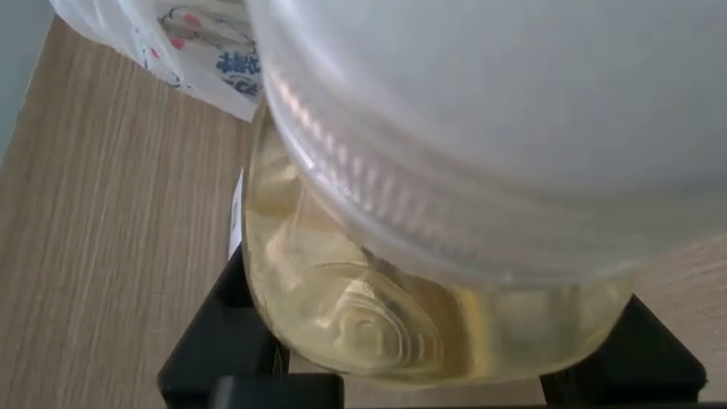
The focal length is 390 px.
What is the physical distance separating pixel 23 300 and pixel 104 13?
0.631 ft

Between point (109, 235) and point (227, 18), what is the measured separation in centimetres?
21.9

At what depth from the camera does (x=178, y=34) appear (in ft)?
1.060

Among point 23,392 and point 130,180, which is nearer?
point 23,392

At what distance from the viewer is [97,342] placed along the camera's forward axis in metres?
0.219

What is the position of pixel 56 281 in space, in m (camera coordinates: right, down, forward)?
(-0.177, 0.044, 0.225)

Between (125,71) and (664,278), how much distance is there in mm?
470

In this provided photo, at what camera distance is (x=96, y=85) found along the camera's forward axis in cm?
28.7

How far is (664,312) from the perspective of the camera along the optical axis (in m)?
0.328

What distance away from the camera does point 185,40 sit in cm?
32.5

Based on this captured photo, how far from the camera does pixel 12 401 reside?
0.196 m

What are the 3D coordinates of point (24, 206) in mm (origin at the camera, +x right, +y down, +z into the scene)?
(-205, 1, 235)

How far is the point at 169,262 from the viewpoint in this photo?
25.1cm

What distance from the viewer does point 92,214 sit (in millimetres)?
247

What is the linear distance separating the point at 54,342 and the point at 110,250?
0.057 meters
